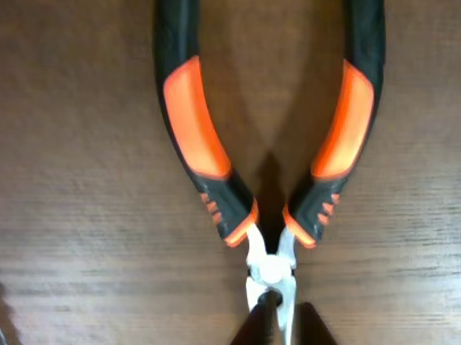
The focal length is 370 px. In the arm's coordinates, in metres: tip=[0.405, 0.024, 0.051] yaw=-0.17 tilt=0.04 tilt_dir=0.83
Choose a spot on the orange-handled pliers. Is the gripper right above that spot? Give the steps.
Orange-handled pliers: pixel (229, 199)
Going straight down, the gripper lands at: (281, 227)
Gap right in the picture ≈ -0.017 m
Gap up in the picture ≈ 0.017 m
Picture right, in the arm's axes = (cos(yaw), sin(yaw)) = (cos(-0.17), sin(-0.17)) = (0.986, -0.169)
Picture up, in the arm's axes = (-sin(yaw), cos(yaw)) = (0.169, 0.986)
Move = gap right × picture right + gap up × picture up = -0.017 × (0.986, -0.169) + 0.017 × (0.169, 0.986) = (-0.014, 0.020) m
New position = tip + move = (0.405, 0.024) + (-0.014, 0.020) = (0.391, 0.044) m
Distance to move = √((-0.014)² + 0.020²) = 0.024 m
Lined up (within 0.02 m)? 0.024 ≥ 0.02, so no
